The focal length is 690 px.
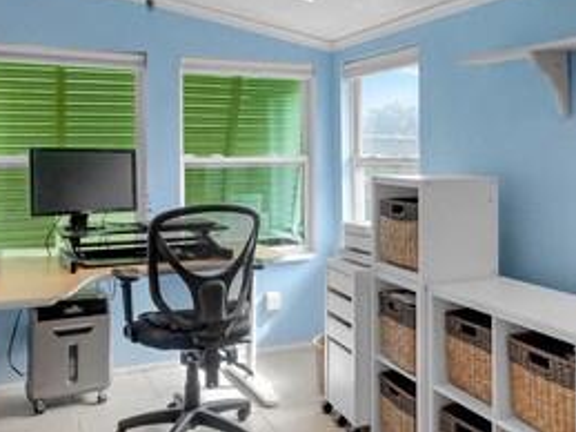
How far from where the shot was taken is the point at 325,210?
15.6ft

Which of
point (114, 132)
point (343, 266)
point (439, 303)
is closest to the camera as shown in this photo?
point (439, 303)

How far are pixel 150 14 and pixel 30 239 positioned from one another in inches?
58.4

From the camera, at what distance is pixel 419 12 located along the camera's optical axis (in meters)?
3.56

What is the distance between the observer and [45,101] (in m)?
4.04

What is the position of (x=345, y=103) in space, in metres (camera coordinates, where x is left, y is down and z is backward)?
(-0.39, -0.76, -4.55)

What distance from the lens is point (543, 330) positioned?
2.24 meters

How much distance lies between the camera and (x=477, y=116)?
3249 millimetres

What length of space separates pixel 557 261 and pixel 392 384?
3.01ft

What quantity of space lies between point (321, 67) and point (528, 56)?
2.21 metres

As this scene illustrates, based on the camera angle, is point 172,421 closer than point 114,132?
Yes

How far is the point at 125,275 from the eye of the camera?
3.18 m

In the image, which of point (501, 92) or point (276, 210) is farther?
point (276, 210)

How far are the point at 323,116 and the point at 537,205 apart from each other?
2.10 meters

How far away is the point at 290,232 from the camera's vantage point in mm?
4848

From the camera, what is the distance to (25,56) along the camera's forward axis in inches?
154

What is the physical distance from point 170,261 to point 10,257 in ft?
4.28

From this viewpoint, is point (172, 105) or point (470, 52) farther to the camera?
point (172, 105)

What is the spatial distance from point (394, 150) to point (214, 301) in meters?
1.75

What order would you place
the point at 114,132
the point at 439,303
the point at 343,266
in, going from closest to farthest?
1. the point at 439,303
2. the point at 343,266
3. the point at 114,132

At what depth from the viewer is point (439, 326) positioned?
2.85 m

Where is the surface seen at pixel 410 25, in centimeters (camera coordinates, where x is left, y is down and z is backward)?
(-69, -107, -372)

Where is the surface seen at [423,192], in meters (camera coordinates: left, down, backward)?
(-0.56, -0.10, -2.82)
